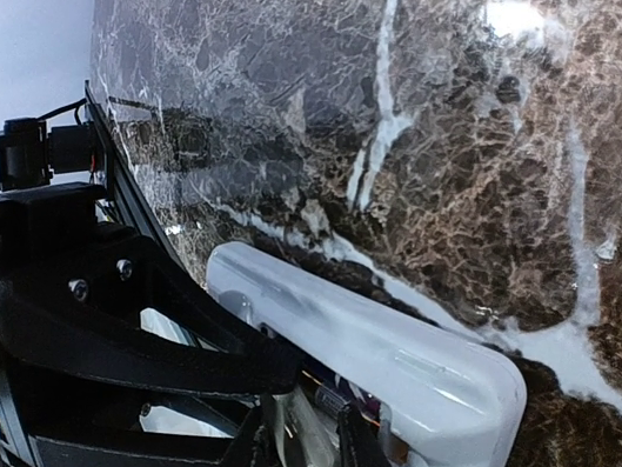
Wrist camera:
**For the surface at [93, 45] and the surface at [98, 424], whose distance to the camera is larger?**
The surface at [93, 45].

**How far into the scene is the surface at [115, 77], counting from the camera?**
About 36.1 cm.

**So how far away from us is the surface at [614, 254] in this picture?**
The surface at [614, 254] sits about 5.8 cm away.

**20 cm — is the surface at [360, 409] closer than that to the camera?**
yep

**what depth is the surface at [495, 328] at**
The surface at [495, 328] sits about 8.1 cm away.

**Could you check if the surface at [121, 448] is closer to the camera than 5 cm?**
nope

